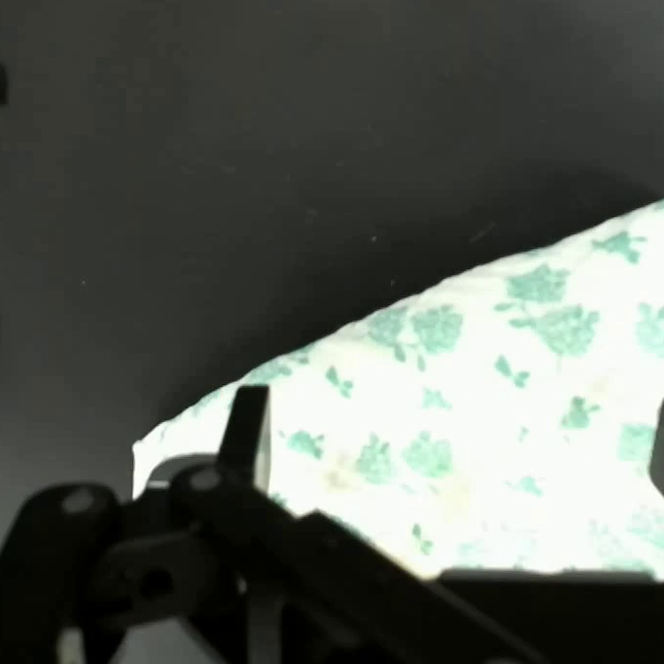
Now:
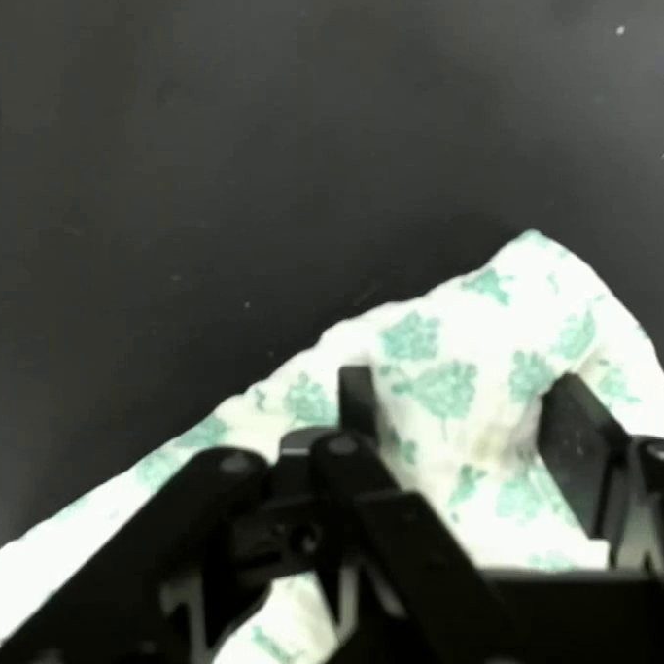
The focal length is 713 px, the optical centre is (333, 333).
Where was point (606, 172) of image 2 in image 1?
out of view
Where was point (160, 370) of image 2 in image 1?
[296, 296]
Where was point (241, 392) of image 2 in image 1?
[360, 319]
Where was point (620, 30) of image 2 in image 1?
out of view
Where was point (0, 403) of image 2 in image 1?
[157, 319]
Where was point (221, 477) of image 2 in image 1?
on the gripper
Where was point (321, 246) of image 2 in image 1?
[446, 189]
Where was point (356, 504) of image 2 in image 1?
on the gripper
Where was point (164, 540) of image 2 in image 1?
on the gripper
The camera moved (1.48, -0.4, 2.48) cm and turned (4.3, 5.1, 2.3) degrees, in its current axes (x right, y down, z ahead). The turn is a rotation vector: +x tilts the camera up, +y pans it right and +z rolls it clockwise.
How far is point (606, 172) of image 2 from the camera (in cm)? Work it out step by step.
Match in image 1: out of view, so can't triangulate
Depth by eye ≈ 16.3 cm
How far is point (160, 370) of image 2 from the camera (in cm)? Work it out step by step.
Match in image 1: (296, 296)
Lens distortion: small
With the camera's turn undone = (296, 296) rotated by (-4.3, -5.1, -2.3) degrees = (232, 352)
Disparity in x = 232 − 160 = 72 px
Pixels from centre = 232 − 333 = -101 px
Depth = (focal length × move right − pixels from centre × move ahead) / disparity = (713 × 1.48 − (-101) × 2.48) / 72 = (1055.24 − (-250.48)) / 72 = 1305.72 / 72 = 18.1 cm
